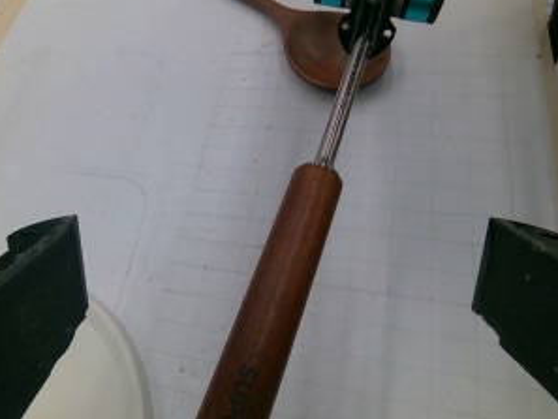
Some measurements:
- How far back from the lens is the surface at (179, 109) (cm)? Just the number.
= 33.6
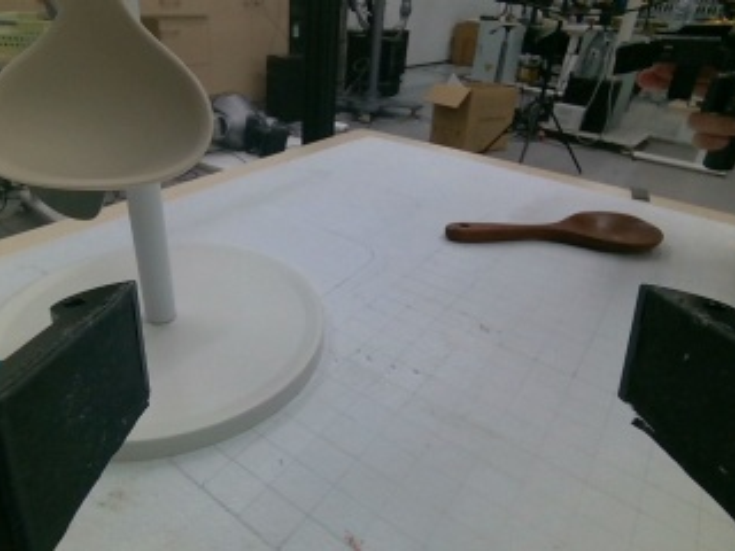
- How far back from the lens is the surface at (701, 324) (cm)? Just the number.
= 7.6
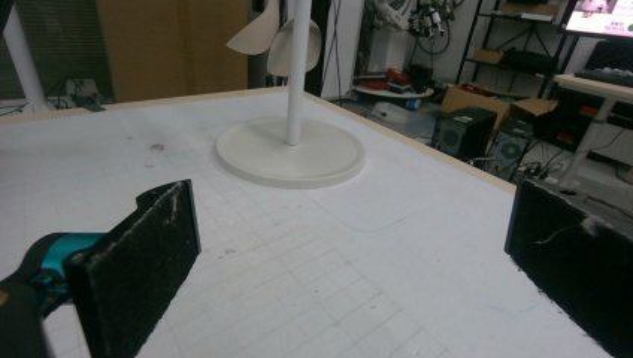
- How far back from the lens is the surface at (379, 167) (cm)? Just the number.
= 44.3
